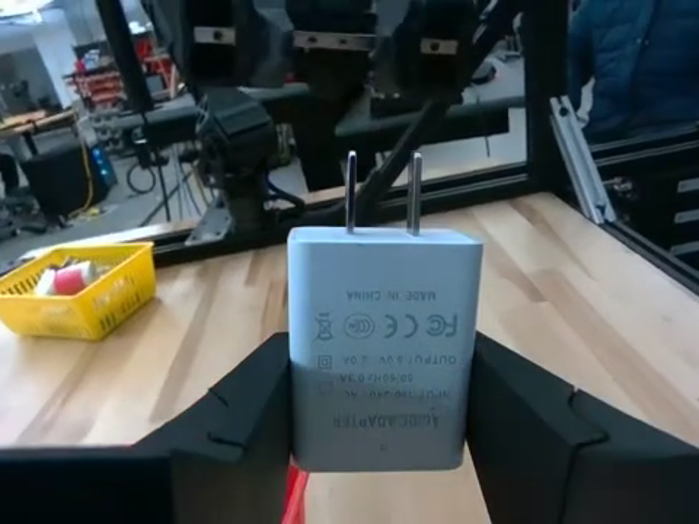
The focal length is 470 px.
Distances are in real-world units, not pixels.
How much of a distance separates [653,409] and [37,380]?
1.523 feet

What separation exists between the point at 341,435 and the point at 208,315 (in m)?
0.388

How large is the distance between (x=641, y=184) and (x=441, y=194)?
23.2cm

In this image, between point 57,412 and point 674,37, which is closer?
point 57,412

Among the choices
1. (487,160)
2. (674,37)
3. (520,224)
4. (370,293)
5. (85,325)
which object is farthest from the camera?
(674,37)

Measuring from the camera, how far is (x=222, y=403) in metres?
0.069

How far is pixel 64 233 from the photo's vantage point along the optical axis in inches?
148.21

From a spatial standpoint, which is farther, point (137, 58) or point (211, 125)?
point (137, 58)

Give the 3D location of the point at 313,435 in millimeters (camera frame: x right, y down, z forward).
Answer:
(-7, 34, 90)

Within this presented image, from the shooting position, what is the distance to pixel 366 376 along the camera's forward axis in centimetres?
8.8

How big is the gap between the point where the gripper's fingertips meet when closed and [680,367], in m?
0.265

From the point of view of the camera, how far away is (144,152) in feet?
3.188

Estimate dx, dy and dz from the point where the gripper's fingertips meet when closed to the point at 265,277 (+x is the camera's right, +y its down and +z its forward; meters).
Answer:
(-0.097, -0.004, 0.393)

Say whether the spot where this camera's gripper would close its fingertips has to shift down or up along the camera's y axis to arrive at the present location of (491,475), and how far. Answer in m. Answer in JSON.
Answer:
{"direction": "down", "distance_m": 0.019}

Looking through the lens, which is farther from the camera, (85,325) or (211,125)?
(211,125)

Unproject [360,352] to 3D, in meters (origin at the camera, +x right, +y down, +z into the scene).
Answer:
(0.002, 0.017, 0.087)

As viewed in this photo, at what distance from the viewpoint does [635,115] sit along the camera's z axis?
1.136 metres

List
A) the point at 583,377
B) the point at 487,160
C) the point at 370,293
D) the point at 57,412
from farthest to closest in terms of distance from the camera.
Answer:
the point at 487,160
the point at 57,412
the point at 583,377
the point at 370,293

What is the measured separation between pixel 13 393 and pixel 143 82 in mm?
707

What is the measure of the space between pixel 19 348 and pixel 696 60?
132.6 centimetres

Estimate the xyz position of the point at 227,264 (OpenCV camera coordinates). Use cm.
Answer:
(-14.4, 0.3, 55.3)

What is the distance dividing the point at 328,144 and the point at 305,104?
83mm

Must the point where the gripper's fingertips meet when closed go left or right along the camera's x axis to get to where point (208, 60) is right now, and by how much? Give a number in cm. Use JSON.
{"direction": "left", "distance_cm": 10.0}

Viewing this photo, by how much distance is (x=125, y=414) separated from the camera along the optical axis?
342 mm

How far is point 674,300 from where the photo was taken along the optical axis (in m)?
0.344

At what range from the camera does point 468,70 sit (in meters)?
0.326

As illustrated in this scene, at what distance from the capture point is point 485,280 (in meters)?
0.416
